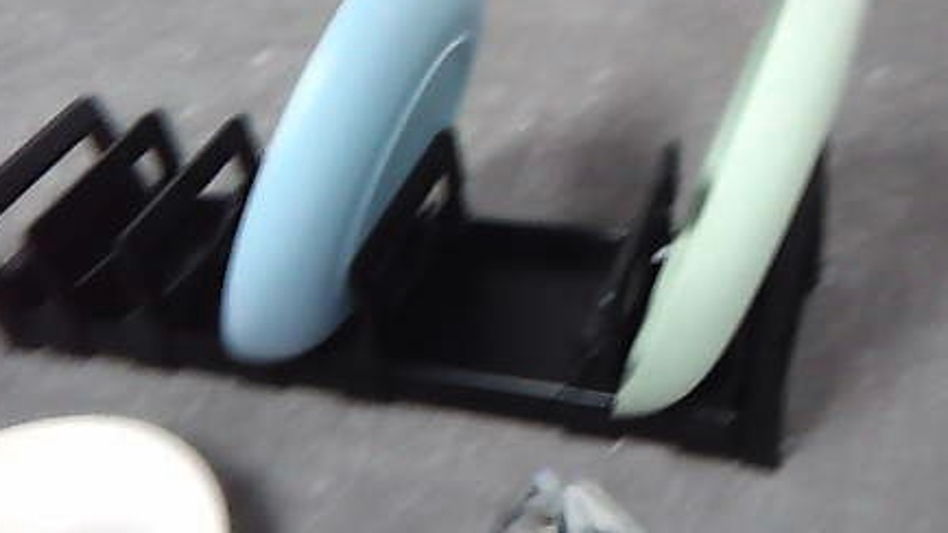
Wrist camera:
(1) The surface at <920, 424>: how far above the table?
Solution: About 0.0 centimetres
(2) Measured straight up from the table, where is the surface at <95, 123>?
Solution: About 6.4 centimetres
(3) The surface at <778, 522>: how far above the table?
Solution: About 0.0 centimetres
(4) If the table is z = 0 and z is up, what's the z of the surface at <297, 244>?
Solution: About 12.0 centimetres
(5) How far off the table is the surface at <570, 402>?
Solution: About 1.8 centimetres
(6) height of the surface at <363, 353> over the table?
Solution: About 3.0 centimetres
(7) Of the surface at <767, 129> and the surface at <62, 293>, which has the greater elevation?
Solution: The surface at <767, 129>
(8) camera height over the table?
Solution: About 32.7 centimetres
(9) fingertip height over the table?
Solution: About 21.6 centimetres
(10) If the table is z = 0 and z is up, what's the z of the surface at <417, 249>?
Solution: About 2.6 centimetres
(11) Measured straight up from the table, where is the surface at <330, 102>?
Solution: About 16.5 centimetres
